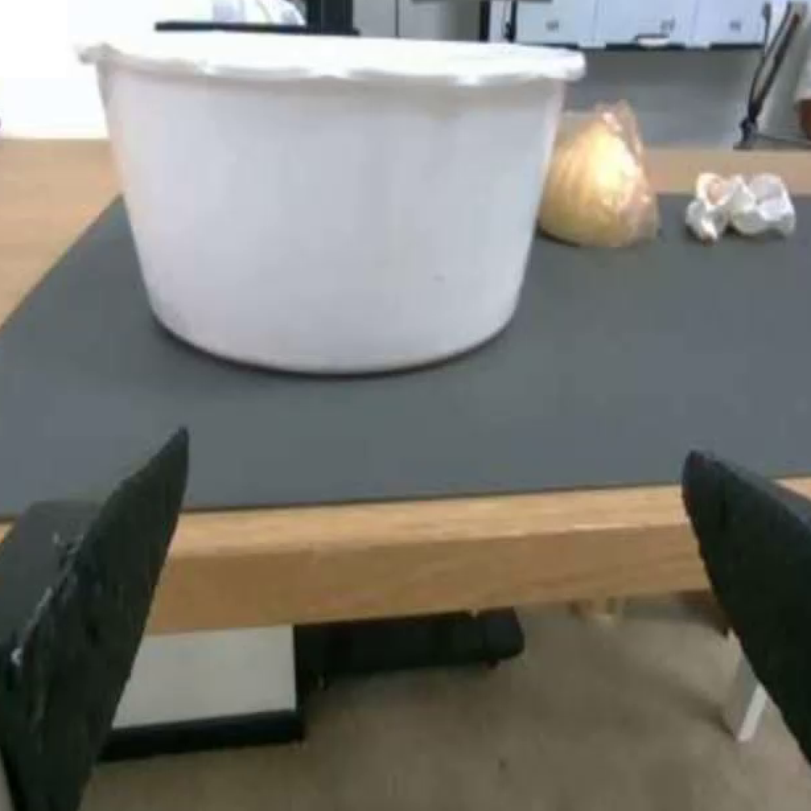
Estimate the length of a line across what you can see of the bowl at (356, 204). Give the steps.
Real size ≈ 17.7 cm
Opposite edges: (123, 198), (537, 210)
Size in pixels = √((537 - 123)² + (210 - 198)²) = 414 px
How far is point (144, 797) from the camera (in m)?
1.086
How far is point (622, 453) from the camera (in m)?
0.237
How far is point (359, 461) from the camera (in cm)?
23.3
